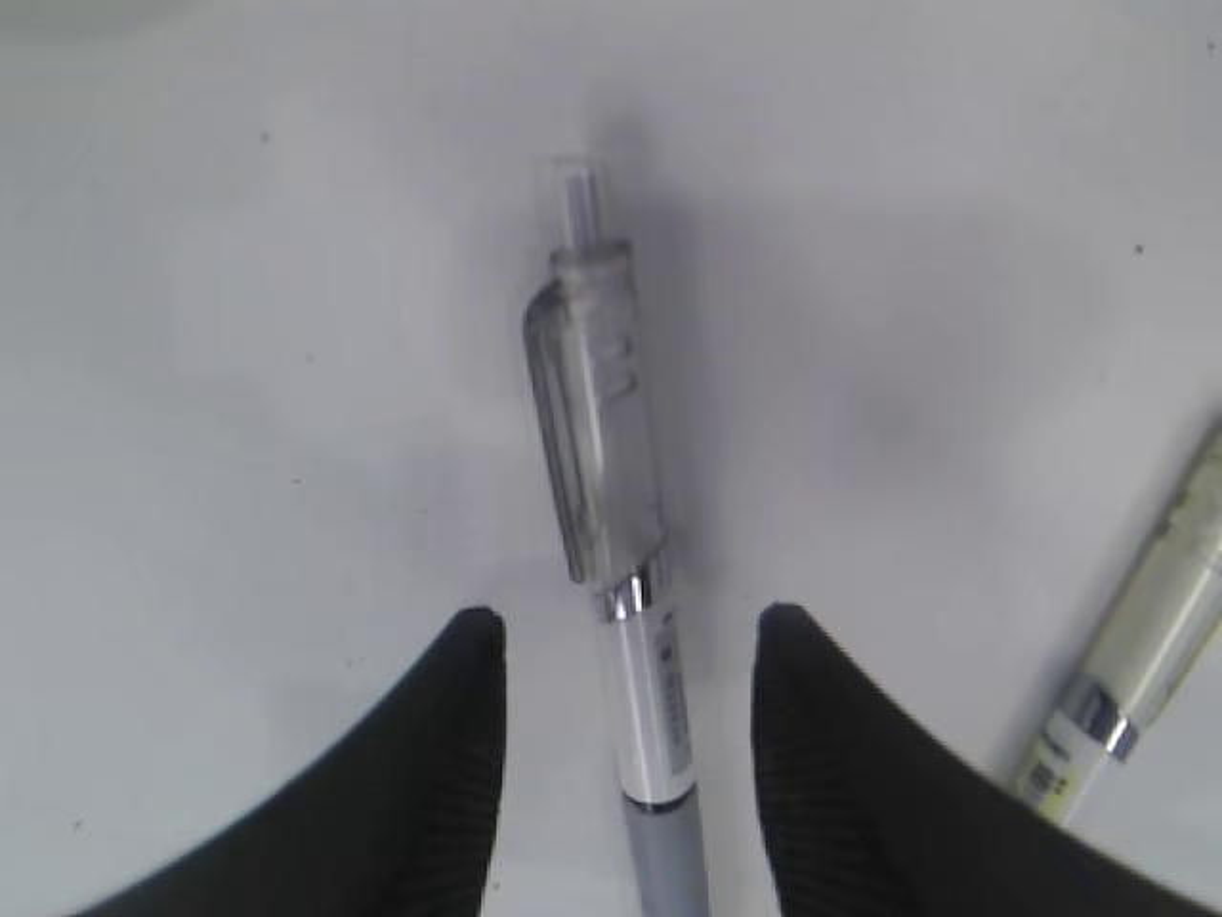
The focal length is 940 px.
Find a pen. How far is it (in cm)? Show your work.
Pixel: (583, 319)
Edge pixels: (565, 546), (666, 534)
Size in the image = √((666 − 565)² + (546 − 534)²) = 102 px
True size ≈ 1.4 cm
Distance from the camera = focal length × true size / size in the image = 940 × 1.4 / 102 = 12.9 cm
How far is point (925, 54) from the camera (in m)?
0.12
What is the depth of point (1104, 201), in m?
0.12
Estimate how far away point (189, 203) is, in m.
0.12
